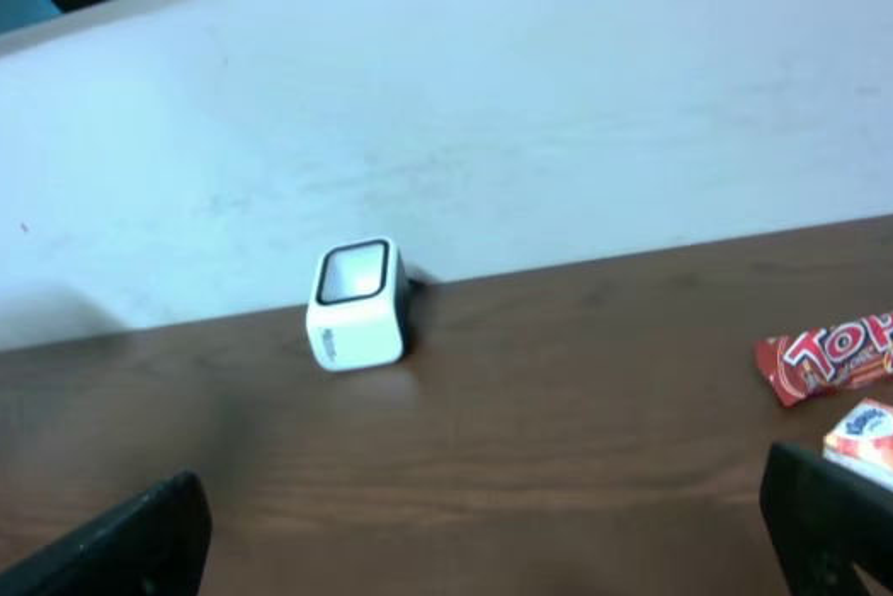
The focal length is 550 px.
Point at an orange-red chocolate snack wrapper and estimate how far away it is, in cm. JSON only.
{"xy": [834, 358], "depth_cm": 35.3}
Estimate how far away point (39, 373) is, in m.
0.688
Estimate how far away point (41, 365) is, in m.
0.708
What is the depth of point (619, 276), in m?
0.578
